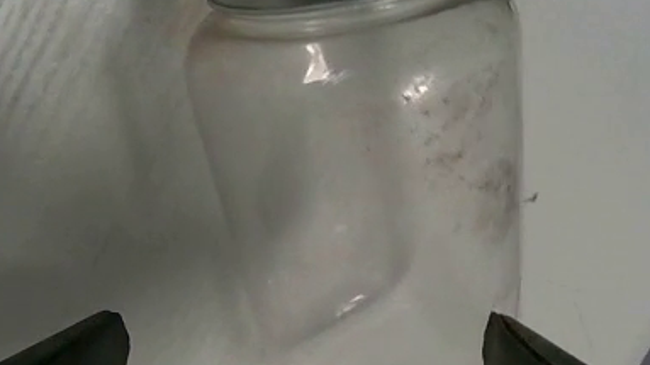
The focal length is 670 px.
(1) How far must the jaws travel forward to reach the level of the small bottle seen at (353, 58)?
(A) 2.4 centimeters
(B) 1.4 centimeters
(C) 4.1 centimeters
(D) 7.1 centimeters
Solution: (A) 2.4 centimeters
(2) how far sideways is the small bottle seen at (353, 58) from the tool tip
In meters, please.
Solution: 0.011 meters right
